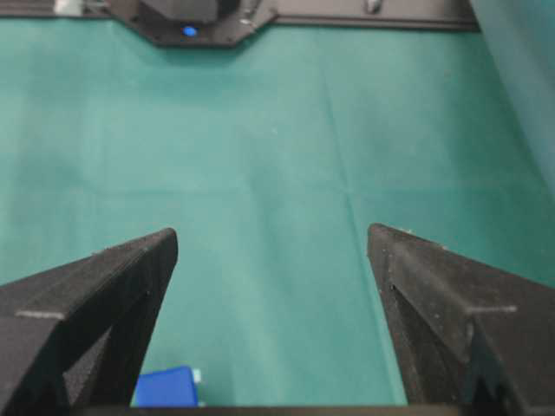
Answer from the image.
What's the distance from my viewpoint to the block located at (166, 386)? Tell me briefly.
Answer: Roughly 0.390 metres.
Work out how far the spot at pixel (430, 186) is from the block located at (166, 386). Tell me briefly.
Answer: approx 0.320 metres
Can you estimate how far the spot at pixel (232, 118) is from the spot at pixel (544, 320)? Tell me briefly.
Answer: Looks like 0.508 metres.
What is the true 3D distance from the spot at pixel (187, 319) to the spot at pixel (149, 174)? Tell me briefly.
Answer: About 0.148 metres apart.
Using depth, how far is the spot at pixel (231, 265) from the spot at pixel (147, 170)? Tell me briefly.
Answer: 0.125 metres or so.
